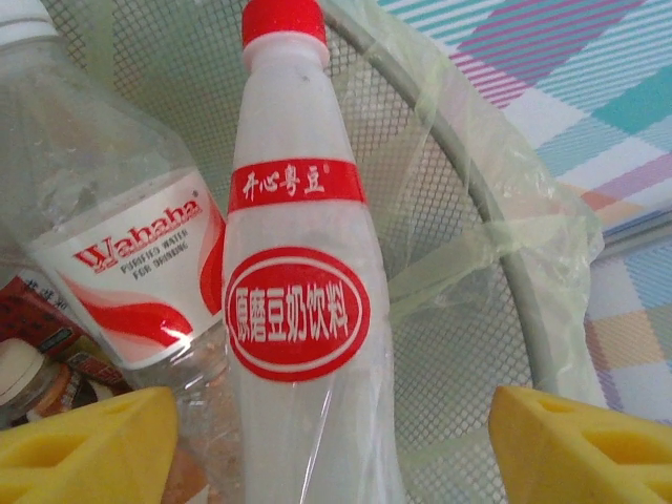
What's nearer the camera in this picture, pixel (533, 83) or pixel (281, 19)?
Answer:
Pixel (281, 19)
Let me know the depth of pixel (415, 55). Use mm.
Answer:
168 mm
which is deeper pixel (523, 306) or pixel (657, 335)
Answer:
Pixel (657, 335)
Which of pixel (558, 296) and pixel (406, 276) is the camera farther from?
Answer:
Pixel (406, 276)
